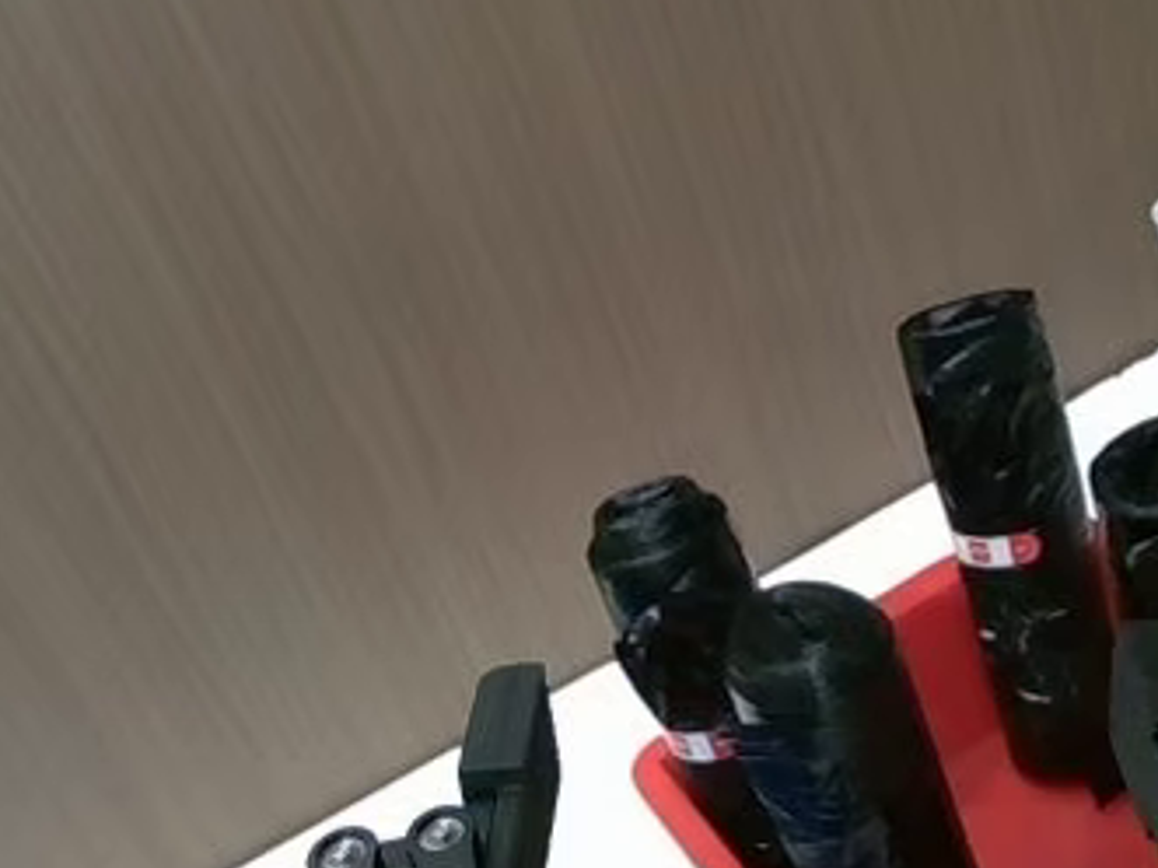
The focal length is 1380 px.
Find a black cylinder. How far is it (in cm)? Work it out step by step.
Location: (834, 747)
Endpoints: (771, 818), (936, 759)
Apparent size = √((936 − 771)² + (818 − 759)²) = 175 px
Physical size ≈ 4.0 cm
Depth = focal length × physical size / apparent size = 1380 × 4.0 / 175 = 31.5 cm
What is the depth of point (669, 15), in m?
0.572
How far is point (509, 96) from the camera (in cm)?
54.8
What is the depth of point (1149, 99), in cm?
69.4
